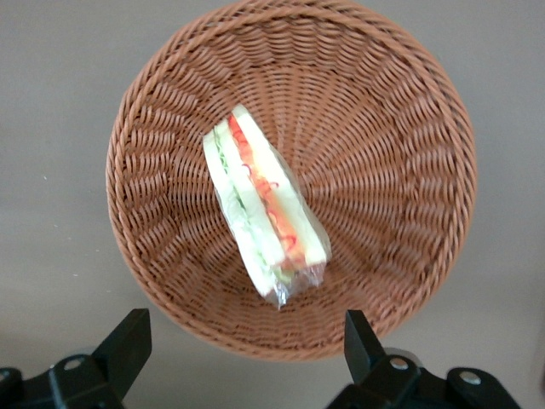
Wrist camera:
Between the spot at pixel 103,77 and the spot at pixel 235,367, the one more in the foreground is the spot at pixel 103,77.
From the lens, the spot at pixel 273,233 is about 20.3 cm away.
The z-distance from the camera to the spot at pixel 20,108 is 30.3 cm.
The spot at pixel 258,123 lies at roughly 29.9 cm from the camera.
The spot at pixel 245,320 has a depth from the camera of 30.6 cm.
